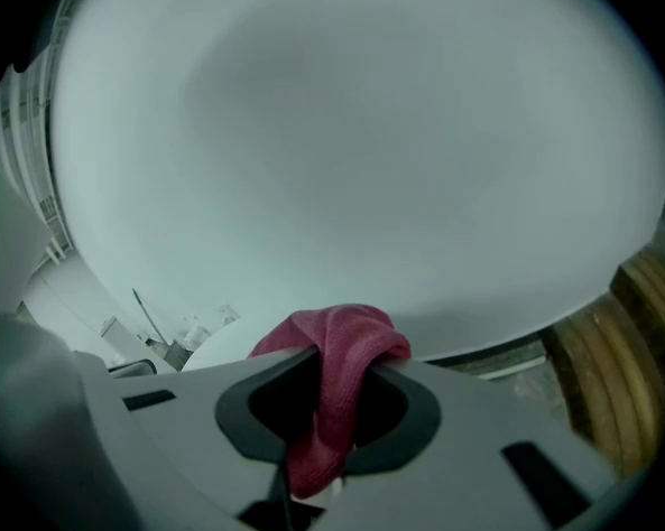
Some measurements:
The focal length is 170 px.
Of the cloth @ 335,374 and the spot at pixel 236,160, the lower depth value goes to the cloth @ 335,374.
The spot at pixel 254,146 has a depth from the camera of 19.2 centimeters.
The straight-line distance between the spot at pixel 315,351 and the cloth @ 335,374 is 1.4 centimeters.
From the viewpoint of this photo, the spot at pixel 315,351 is 7.5 centimeters away.
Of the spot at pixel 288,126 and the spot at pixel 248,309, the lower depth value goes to the spot at pixel 288,126.
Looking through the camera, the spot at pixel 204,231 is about 30.0 centimeters away.
